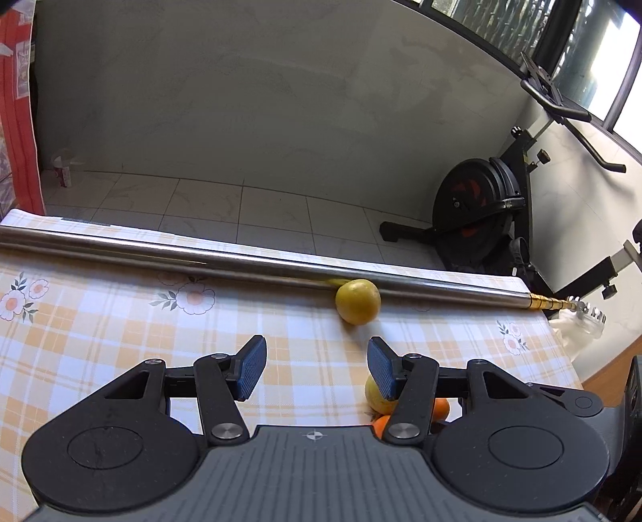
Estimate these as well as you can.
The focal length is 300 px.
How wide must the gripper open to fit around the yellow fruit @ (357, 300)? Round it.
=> About 0.05 m.
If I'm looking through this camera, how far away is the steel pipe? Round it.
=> About 0.30 m.
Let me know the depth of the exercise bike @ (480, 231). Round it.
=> About 1.05 m.
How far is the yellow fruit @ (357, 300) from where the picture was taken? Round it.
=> About 0.29 m.
